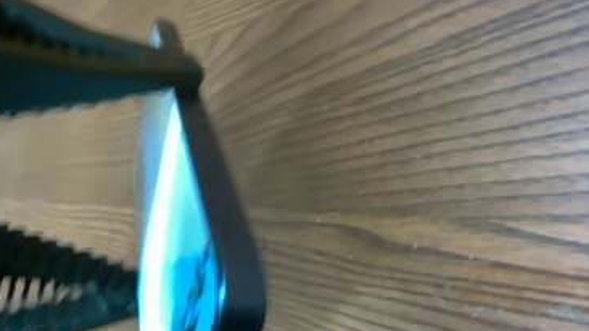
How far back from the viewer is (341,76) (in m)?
0.275

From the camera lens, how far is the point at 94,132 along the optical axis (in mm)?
469

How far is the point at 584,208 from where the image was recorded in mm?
195

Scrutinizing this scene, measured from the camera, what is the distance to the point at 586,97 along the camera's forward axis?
20.0cm

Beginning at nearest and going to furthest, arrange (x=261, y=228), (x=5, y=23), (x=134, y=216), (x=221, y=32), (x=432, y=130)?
1. (x=5, y=23)
2. (x=432, y=130)
3. (x=261, y=228)
4. (x=221, y=32)
5. (x=134, y=216)

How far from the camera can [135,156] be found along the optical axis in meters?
0.408

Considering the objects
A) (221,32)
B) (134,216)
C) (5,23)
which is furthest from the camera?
(134,216)

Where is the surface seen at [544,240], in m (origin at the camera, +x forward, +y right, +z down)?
(0.201, 0.087, 0.027)

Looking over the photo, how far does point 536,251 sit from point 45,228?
18.61 inches

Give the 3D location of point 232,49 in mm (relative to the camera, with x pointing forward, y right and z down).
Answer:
(342, -41, -76)

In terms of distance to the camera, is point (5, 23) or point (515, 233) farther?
point (515, 233)

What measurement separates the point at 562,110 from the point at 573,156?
0.057ft

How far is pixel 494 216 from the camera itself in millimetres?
214

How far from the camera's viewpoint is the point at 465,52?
0.762 feet

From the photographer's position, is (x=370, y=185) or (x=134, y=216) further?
(x=134, y=216)

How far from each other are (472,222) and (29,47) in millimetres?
176

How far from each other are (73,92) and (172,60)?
0.029 m

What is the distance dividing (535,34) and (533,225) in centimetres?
7.2

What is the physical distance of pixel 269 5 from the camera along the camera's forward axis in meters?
0.323

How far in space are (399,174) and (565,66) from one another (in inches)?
2.93

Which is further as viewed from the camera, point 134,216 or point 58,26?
point 134,216

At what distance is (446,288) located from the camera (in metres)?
0.222

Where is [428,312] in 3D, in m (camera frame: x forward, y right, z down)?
(0.225, 0.054, 0.061)
